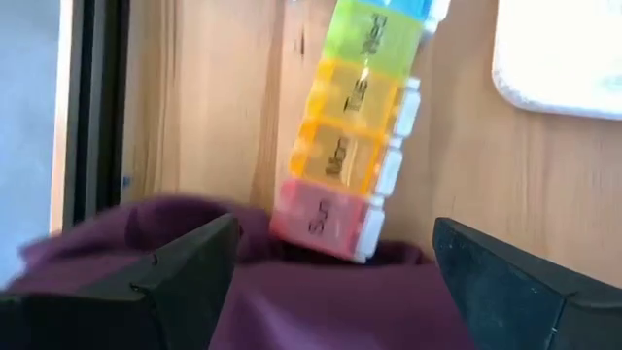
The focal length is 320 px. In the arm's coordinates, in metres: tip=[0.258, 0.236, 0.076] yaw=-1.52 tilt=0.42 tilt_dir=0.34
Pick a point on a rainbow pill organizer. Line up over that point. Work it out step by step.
Rainbow pill organizer: at (355, 137)
Going straight down, the gripper lands at: (346, 221)
Gap right in the image ≈ 0.005 m
Gap up in the image ≈ 0.041 m
Image right, in the arm's axes = (cos(yaw), sin(yaw)) = (cos(-1.52), sin(-1.52)) = (0.051, -0.999)
Image up, in the arm's axes = (-sin(yaw), cos(yaw)) = (0.999, 0.051)
Move = gap right * image right + gap up * image up = 0.005 * (0.051, -0.999) + 0.041 * (0.999, 0.051) = (0.041, -0.003) m
New position = tip + move = (0.258, 0.236) + (0.041, -0.003) = (0.299, 0.233) m
Distance to move = sqrt(0.041^2 + (-0.003)^2) = 0.041 m
Lined up before the move (within 0.02 m)? 0.041 >= 0.02, so no
